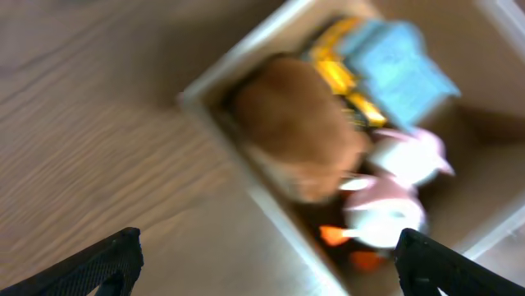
**Question:** Gripper stays still; the brown plush toy moves. Left or right in the image to align?
[a] right
[b] left
**Answer:** [b] left

**Question:** Going by the photo, to move the container seen at (474, 201) to where the brown plush toy is, would you go right or left?
[a] right
[b] left
**Answer:** [b] left

**Question:** As seen in the frame, should the container seen at (474, 201) be carried up or down to reach the brown plush toy?
[a] up
[b] down
**Answer:** [a] up

